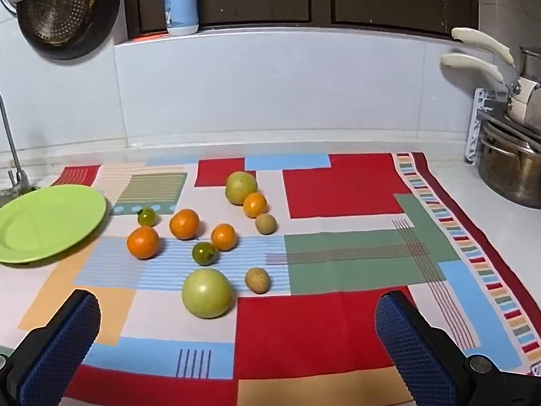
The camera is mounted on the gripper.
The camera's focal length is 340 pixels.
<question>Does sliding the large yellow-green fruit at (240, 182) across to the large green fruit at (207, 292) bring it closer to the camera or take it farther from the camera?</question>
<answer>closer</answer>
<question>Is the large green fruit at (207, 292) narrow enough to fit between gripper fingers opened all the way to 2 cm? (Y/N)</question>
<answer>N</answer>
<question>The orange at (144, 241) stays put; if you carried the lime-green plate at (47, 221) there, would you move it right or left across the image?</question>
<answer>right</answer>
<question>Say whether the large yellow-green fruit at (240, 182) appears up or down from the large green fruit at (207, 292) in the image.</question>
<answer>up</answer>
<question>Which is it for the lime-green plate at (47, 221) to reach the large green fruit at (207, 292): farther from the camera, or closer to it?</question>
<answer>closer</answer>
